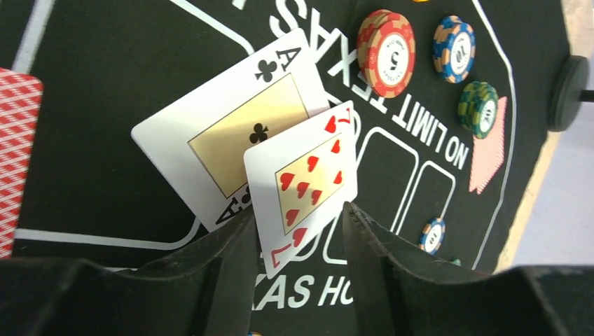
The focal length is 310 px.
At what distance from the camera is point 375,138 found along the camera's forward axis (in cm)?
19.6

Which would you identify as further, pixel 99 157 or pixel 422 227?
pixel 422 227

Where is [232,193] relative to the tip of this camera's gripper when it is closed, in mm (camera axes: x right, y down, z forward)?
(-30, -16, -8)

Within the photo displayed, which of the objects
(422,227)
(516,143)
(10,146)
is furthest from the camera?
(516,143)

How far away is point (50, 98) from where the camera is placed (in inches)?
3.60

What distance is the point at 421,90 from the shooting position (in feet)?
0.707

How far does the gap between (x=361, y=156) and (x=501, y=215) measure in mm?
328

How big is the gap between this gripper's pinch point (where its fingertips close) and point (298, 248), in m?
0.021

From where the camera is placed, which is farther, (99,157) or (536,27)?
(536,27)

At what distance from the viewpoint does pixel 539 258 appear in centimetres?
50.5

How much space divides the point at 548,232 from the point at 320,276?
50.5 centimetres

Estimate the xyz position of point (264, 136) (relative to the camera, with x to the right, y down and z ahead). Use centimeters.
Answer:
(-1.8, -1.7, 14.3)

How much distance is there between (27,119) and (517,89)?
1.336ft

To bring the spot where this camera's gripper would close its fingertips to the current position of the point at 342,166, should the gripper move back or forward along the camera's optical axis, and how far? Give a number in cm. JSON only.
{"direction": "forward", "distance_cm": 2.8}

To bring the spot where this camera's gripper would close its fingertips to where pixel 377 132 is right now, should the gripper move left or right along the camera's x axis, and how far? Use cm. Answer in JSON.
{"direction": "right", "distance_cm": 5.0}

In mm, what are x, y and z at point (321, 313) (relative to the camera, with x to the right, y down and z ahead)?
(13, 97, 208)

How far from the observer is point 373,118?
0.190m

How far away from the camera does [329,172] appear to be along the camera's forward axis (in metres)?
0.168

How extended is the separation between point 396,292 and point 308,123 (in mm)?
95

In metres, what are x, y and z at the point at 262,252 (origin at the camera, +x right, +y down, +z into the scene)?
(-0.019, 0.039, 0.146)

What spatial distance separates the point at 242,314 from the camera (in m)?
0.107

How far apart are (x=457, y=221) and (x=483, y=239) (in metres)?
0.105

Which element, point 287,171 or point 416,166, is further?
point 416,166

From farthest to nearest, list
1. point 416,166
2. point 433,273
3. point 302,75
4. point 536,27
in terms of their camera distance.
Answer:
point 536,27 → point 416,166 → point 302,75 → point 433,273

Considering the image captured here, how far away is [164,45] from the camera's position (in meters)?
0.107

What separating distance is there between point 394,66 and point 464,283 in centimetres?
14.6

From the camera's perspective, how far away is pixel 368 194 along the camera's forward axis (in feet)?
0.679
